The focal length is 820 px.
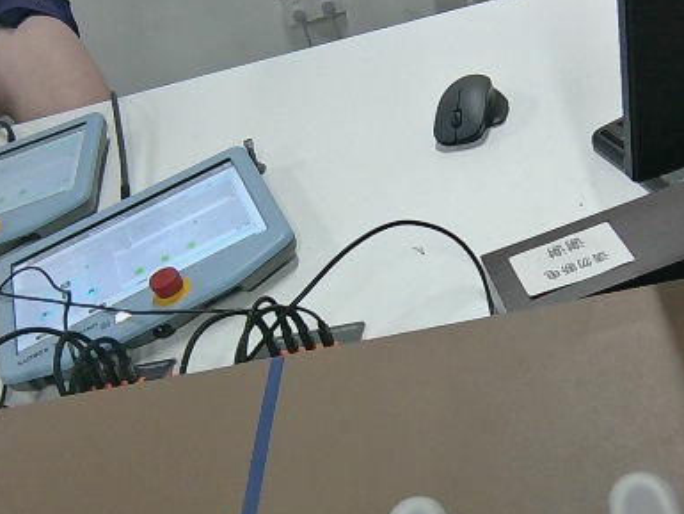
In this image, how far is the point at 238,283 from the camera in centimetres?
77.2

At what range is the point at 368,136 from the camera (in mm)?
936

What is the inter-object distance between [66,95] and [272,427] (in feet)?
3.35

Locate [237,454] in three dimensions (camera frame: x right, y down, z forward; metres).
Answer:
(-0.064, 0.121, 0.504)

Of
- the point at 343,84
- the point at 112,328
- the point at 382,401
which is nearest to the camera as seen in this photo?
the point at 382,401

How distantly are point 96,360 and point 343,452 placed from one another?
0.32 meters

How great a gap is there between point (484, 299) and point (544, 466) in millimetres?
271

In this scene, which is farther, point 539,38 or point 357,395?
point 539,38

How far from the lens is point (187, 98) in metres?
1.16

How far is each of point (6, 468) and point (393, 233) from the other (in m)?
0.39

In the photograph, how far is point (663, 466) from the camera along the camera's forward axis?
40.0 cm

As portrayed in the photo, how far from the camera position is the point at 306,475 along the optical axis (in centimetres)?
47.4

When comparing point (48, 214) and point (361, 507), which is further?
point (48, 214)

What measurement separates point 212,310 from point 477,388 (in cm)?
31.1

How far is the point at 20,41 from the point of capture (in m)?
1.42

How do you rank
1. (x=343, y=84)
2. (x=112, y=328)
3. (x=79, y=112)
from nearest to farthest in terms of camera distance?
(x=112, y=328) → (x=343, y=84) → (x=79, y=112)

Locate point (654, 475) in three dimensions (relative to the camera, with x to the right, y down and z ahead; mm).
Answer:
(158, 110, 398)

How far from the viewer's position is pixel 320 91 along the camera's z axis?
105.2 cm

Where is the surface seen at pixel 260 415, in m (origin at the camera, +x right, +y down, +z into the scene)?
(-0.052, 0.100, 0.523)

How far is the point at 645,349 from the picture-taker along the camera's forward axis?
45.9 centimetres

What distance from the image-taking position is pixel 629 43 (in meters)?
0.45

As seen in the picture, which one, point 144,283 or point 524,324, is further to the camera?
point 144,283

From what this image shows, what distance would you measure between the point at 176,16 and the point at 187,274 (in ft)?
6.11
